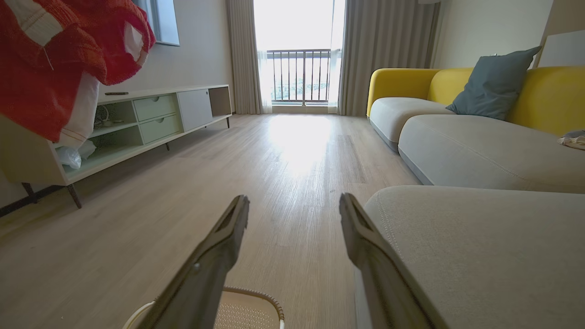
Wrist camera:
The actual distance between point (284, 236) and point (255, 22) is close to 3.38 metres.
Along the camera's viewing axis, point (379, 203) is 0.51 metres out.
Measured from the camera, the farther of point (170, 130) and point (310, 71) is point (310, 71).
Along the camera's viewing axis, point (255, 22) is 3.27 metres out.
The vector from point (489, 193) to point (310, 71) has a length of 3.50 metres.
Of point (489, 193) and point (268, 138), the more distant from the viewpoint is point (268, 138).
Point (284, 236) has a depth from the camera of 0.91 metres.
